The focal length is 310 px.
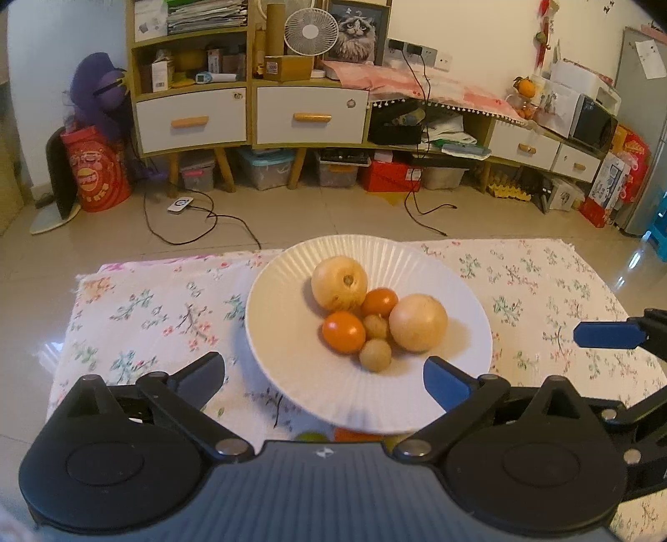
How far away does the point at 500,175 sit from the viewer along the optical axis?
125.5cm

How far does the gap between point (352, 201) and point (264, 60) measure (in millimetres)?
581

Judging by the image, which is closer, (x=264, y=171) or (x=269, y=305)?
(x=269, y=305)

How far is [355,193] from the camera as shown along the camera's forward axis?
1.12 meters

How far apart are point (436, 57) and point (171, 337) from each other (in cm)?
140.5

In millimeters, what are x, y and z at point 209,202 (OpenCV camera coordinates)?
(-397, -286, 1003)

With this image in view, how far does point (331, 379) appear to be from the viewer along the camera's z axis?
223mm

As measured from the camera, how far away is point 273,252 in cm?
35.6

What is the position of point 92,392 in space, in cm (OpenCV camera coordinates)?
(-7.3, 3.4, 7.3)

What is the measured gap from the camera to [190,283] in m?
0.30

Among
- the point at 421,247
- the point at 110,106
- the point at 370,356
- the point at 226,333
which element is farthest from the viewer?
the point at 110,106

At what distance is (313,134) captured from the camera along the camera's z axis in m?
0.94

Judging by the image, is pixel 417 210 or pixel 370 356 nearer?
pixel 370 356

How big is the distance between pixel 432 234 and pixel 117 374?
96.6 cm

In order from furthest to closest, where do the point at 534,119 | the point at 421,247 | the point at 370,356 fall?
the point at 534,119
the point at 421,247
the point at 370,356

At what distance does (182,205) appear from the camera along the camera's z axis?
96.7cm

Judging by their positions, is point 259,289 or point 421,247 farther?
point 421,247

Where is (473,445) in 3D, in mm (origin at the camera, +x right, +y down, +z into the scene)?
(31, 33, 53)

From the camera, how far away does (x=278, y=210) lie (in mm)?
999

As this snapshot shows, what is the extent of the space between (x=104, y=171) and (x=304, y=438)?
3.814ft

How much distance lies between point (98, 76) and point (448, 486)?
1200 millimetres

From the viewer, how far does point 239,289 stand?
0.997ft

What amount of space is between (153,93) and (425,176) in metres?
1.05
